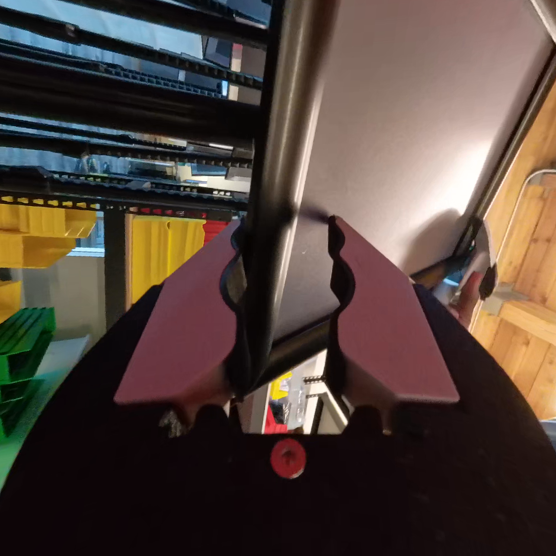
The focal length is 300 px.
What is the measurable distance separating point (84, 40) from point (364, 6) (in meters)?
0.702

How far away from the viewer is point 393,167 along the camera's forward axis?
0.167m

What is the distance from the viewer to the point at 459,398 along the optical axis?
64 millimetres

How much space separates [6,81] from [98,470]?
14.7 centimetres

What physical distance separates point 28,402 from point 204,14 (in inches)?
53.88

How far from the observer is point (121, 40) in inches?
22.61

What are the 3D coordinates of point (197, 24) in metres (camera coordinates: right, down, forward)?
(-0.096, -0.309, 0.344)

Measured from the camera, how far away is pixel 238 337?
79 millimetres

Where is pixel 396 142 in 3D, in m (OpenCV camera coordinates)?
(0.066, -0.076, 0.157)

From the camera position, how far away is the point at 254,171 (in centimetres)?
11.2

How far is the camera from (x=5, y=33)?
1486 millimetres

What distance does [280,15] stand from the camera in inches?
3.42

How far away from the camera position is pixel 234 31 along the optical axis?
35.2 cm

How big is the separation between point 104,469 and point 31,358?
1275 millimetres

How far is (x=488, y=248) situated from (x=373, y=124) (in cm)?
25.1

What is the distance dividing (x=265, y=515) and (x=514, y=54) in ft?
0.965

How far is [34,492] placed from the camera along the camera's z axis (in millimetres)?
55

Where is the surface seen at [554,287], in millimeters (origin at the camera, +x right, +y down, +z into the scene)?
(2128, 58, 2188)
